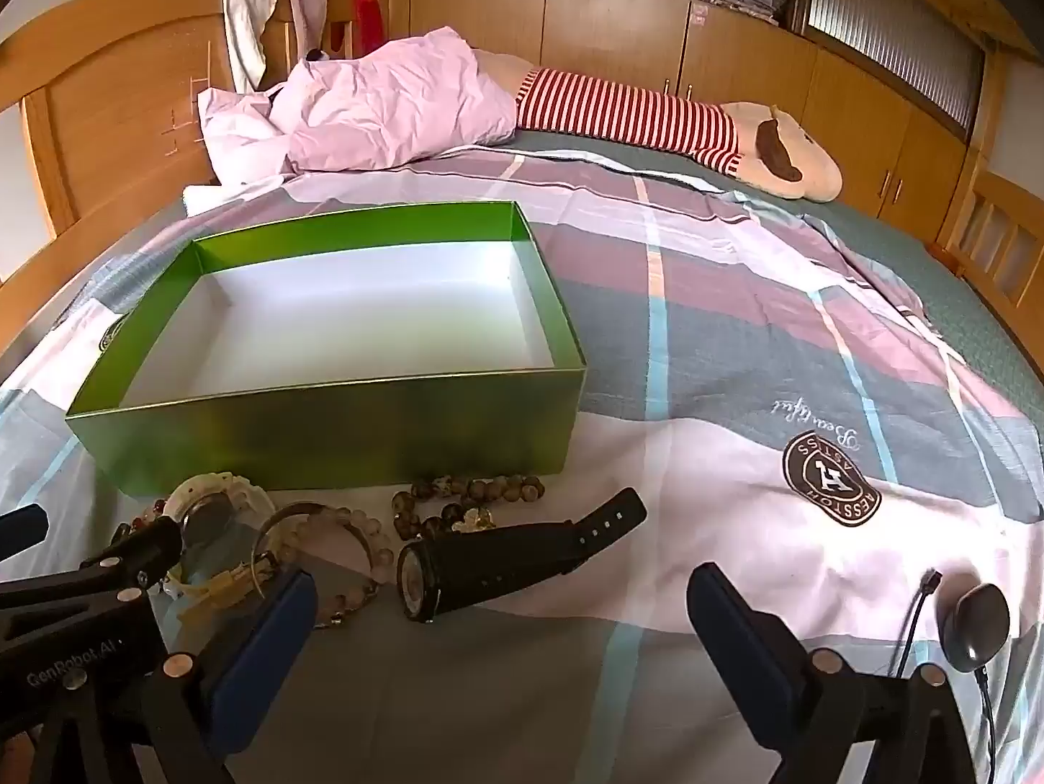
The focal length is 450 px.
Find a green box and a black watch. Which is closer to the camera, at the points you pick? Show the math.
Green box: at (264, 359), depth ≈ 28.4 cm
Black watch: at (452, 571), depth ≈ 16.3 cm
Comparison: 16.3 < 28.4
Answer: black watch
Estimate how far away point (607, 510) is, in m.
0.193
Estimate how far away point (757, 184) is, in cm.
70.6
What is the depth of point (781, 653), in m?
0.064
